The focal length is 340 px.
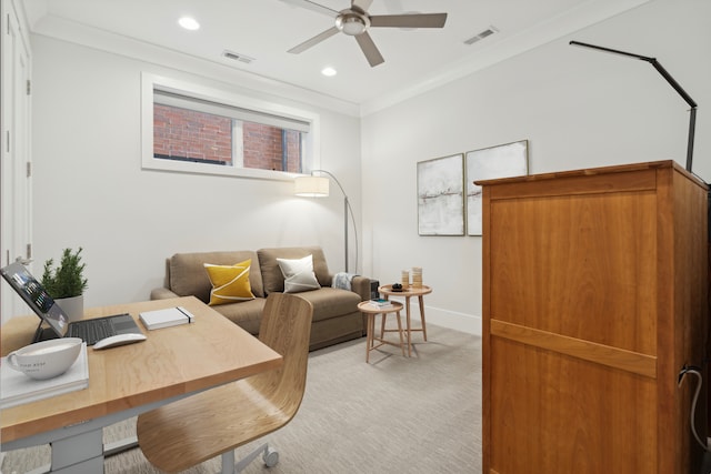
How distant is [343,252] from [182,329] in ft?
11.4

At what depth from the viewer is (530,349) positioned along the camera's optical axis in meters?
1.26

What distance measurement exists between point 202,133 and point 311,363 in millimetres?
2712

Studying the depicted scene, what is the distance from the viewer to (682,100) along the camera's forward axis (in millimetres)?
2348

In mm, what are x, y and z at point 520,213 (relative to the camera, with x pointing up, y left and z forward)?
(89, -627, 1299)

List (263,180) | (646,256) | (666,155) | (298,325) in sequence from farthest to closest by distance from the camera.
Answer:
(263,180), (666,155), (298,325), (646,256)

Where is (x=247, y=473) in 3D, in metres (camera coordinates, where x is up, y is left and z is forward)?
(-1.12, 0.51, 1.62)

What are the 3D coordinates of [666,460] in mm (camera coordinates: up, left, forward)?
(-642, -892, 982)

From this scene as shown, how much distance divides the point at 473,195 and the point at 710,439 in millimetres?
2401

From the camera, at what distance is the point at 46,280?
152cm

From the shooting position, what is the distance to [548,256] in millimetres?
1226

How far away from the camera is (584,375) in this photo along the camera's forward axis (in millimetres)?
1131

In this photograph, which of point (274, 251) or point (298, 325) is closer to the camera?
point (298, 325)

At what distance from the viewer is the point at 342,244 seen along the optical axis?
188 inches

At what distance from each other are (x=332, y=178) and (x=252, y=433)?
12.3ft

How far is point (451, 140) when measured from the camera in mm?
3789

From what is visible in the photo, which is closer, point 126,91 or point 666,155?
point 666,155

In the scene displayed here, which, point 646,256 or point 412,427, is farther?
point 412,427

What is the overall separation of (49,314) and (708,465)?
2717mm

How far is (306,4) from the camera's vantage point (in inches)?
88.5

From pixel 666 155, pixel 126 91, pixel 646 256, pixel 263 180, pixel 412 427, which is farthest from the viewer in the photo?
pixel 263 180

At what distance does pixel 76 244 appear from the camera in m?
2.92

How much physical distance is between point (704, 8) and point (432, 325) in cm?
336
